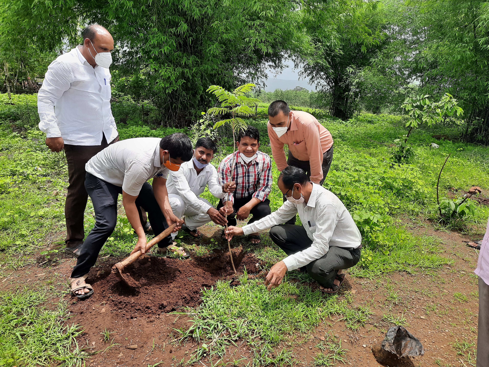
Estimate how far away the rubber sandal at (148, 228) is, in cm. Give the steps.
Opposite edges: (146, 221), (152, 235)
True size ≈ 13.3 cm
Size in the image = √((152 - 146)² + (235 - 221)²) = 15 px
Focal length ≈ 350 px
Distance from the camera = focal length × true size / size in the image = 350 × 13.3 / 15 = 310.3 cm
